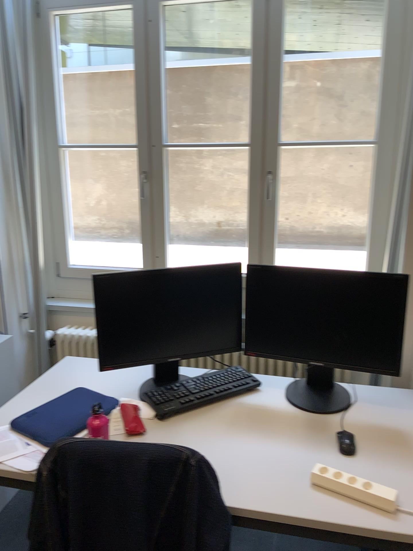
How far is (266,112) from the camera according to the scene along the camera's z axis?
2.33 meters

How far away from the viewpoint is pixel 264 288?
1719mm

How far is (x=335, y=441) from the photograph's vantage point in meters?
1.49

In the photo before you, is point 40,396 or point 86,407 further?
point 40,396

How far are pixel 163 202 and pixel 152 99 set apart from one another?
1.80 ft

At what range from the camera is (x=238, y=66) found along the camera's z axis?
13.3 feet

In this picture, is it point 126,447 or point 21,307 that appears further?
point 21,307

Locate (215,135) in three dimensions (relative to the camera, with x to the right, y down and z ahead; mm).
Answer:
(88, -1247, 4262)

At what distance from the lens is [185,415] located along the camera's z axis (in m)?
1.65

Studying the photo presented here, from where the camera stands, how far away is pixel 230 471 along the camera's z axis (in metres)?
1.34

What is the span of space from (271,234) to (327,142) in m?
0.58

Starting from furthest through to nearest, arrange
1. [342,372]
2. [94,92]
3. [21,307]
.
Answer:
[94,92], [21,307], [342,372]

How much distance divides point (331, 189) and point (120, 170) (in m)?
2.20

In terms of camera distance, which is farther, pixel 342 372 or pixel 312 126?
pixel 312 126

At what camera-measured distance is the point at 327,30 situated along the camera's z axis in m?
3.90

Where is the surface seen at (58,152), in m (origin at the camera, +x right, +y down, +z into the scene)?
(-0.86, -0.68, 2.66)

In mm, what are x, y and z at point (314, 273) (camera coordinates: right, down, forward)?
(390, 14, 1644)

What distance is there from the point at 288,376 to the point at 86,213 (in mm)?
3215

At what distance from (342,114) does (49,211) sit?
2699 millimetres

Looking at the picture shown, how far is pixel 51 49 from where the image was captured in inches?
99.3

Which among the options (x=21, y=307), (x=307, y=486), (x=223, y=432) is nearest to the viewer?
(x=307, y=486)

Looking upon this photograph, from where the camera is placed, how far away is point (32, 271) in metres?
2.49

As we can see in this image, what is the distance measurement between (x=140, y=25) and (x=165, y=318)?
1616mm
